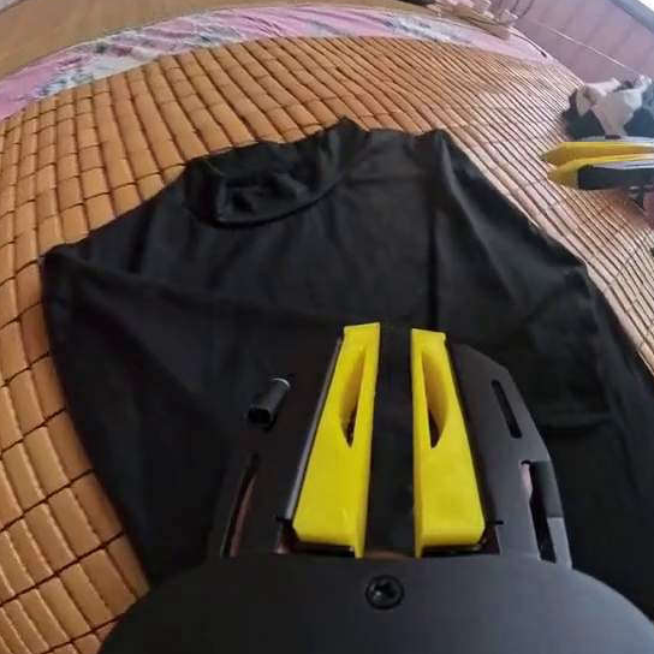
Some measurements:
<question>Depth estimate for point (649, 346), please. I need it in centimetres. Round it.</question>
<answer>28 cm from the camera.</answer>
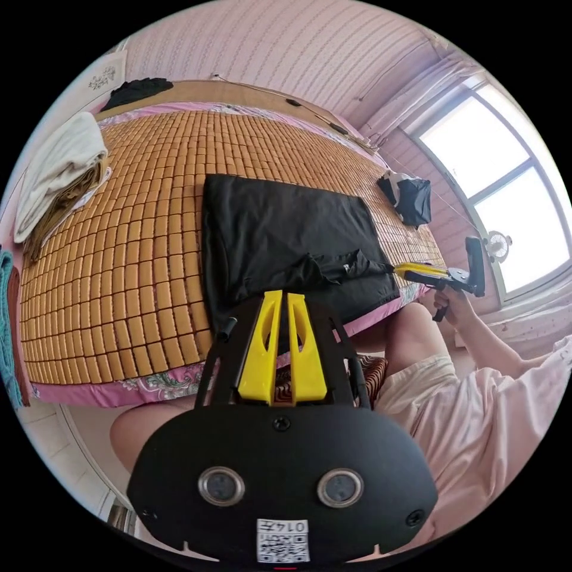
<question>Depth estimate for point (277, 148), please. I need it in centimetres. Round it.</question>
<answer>43 cm from the camera.</answer>
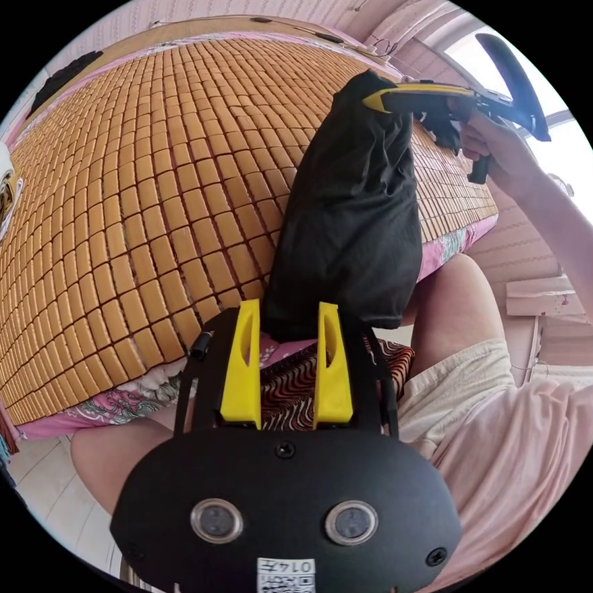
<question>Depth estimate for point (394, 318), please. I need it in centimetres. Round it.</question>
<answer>24 cm from the camera.</answer>
